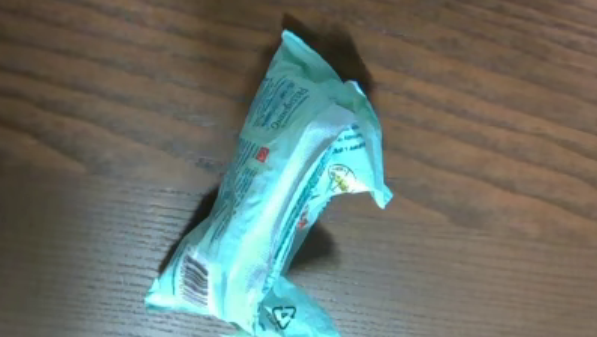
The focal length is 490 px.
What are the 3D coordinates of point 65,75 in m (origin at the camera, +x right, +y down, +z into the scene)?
(-0.094, -0.037, 0.205)

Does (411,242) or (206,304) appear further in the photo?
(411,242)

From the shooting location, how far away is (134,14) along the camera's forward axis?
0.202 meters

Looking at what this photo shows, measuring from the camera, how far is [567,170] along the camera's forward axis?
221 millimetres

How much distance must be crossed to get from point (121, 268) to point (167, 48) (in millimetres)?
97

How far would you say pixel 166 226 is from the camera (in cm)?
21.6

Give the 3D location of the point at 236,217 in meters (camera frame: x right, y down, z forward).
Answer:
(-0.021, 0.017, 0.172)

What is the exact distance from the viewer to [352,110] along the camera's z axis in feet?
0.581

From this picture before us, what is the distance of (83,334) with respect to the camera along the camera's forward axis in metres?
0.222

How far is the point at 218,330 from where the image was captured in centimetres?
22.4

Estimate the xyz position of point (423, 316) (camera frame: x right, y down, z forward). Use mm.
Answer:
(60, 72, 228)

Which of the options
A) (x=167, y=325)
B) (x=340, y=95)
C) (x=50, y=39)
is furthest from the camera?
(x=167, y=325)

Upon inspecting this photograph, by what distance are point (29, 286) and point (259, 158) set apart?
0.127m

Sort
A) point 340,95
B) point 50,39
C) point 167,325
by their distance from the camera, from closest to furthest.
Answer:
point 340,95 → point 50,39 → point 167,325

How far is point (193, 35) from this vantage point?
205 millimetres

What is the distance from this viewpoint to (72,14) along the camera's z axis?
0.661 feet

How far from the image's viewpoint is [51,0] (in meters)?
0.200

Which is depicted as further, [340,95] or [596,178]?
[596,178]

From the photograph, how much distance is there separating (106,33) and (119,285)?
10.7 cm

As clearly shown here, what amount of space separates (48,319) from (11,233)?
0.042 meters

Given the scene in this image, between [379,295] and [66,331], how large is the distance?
0.144 meters

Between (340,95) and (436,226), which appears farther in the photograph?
(436,226)

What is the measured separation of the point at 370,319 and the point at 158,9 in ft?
0.539
